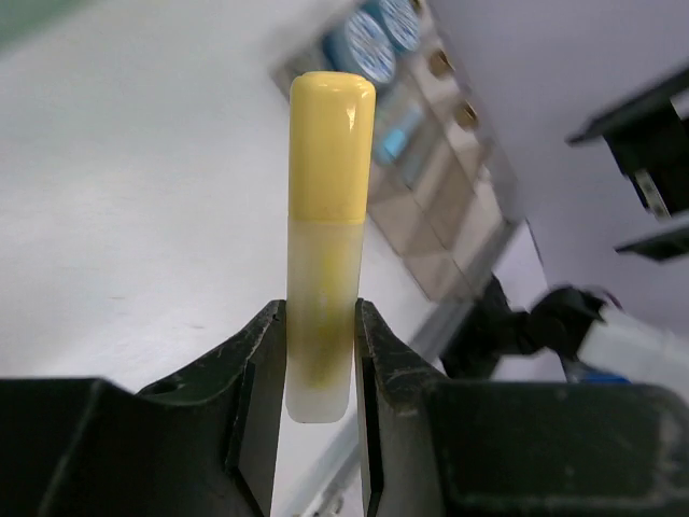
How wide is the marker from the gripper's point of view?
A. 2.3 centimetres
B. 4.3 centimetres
A
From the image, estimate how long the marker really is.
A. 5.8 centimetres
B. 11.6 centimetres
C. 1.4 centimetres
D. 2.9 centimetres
B
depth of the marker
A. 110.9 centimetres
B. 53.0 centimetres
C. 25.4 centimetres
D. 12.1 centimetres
D
